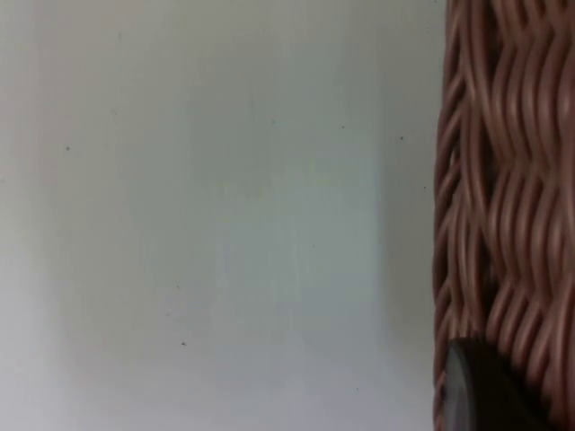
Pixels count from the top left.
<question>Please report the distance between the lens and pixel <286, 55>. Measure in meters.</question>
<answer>0.231</answer>
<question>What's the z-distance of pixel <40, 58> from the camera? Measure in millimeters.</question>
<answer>195</answer>
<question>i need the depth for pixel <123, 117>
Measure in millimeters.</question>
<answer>210</answer>
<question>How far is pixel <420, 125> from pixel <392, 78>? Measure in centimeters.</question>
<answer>2.7</answer>
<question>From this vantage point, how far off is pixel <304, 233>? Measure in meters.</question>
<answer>0.252</answer>
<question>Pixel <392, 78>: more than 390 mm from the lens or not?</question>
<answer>Nope.</answer>
